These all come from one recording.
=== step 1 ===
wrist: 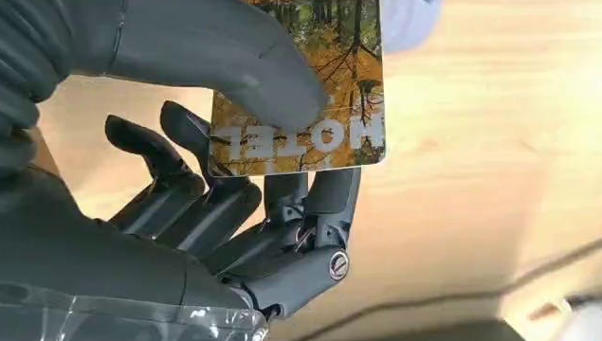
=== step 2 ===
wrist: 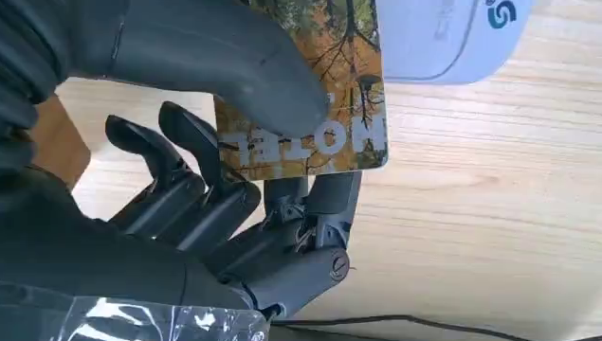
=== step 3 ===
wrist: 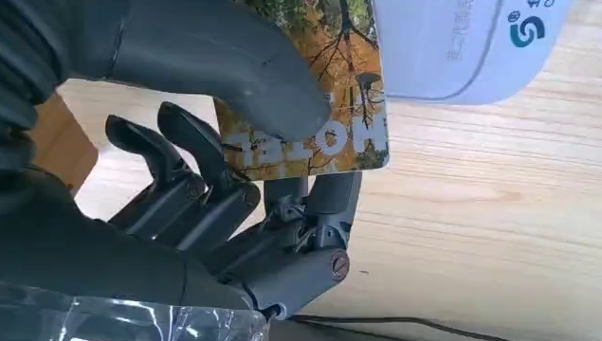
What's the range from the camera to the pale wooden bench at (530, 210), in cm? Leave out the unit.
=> 23.6
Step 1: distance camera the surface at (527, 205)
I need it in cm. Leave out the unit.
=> 39.3
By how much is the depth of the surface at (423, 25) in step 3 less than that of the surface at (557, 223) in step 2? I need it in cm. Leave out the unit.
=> 13.6
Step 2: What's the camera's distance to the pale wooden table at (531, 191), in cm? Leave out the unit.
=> 25.2
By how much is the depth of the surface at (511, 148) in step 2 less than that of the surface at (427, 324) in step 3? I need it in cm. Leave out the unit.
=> 14.1
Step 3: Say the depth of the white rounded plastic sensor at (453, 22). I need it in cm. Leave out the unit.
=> 13.1
